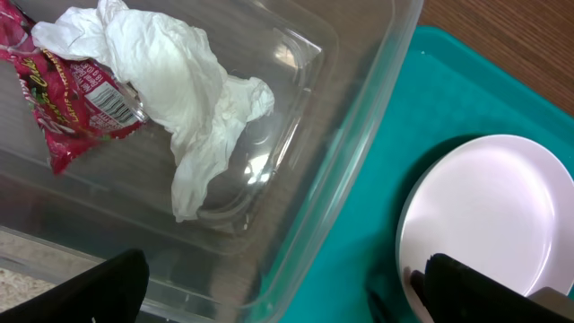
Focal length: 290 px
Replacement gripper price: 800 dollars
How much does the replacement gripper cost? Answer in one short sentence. The replacement gripper costs 800 dollars.
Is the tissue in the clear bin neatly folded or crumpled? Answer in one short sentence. The tissue is crumpled.
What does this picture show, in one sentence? A clear plastic bin holding a crumpled white tissue and a red wrapper sits beside a teal tray with a round white plate on it, with dark gripper fingers at the bottom edge.
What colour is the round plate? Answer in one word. White
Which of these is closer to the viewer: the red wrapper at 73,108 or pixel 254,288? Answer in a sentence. The red wrapper at 73,108 is nearer.
